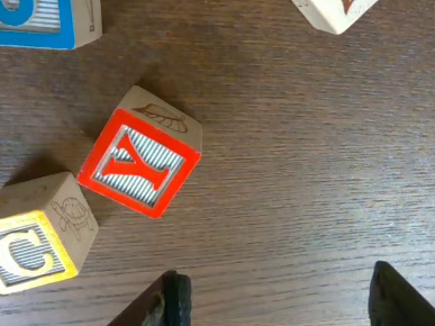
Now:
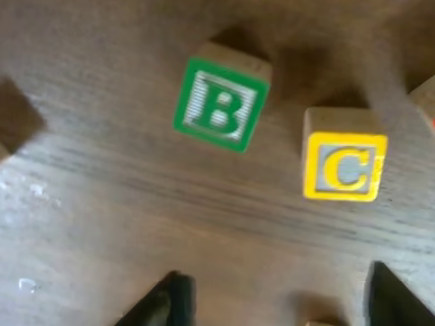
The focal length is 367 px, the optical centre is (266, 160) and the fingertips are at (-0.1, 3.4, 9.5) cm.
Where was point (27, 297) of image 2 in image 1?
out of view
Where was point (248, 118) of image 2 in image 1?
out of view
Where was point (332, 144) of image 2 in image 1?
out of view
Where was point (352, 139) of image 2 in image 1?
[6, 224]
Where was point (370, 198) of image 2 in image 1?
[72, 273]
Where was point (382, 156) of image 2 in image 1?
[52, 230]
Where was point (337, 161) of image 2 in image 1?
[7, 249]
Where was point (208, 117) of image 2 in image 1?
out of view
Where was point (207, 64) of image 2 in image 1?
out of view
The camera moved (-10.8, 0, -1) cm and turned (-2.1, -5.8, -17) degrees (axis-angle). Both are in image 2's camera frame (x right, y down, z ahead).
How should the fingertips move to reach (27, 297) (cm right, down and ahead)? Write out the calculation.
Same point in image 1: out of view, so can't triangulate
Depth ≈ 23.8 cm
Right of the camera ≈ -15.8 cm
Down from the camera ≈ 9.0 cm
From the fingertips = (right, down, depth) - fingertips = (-15.8, 9.0, 23.8) - (-0.1, 3.4, 9.5) = (-15.7, 5.6, 14.3) cm
If I closed now, would that point be between the fingertips? no
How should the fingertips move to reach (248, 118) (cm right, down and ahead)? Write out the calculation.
Same point in image 1: out of view, so can't triangulate
Depth ≈ 13.8 cm
Right of the camera = (x - centre x) * depth / focal length = (248 - 266) * 13.8 / 367 = -0.7 cm
Down from the camera = (y - centre y) * depth / focal length = (118 - 160) * 13.8 / 367 = -1.6 cm
From the fingertips = (right, down, depth) - fingertips = (-0.7, -1.6, 13.8) - (-0.1, 3.4, 9.5) = (-0.6, -5.0, 4.3) cm
If I closed now, would that point be between the fingertips? no
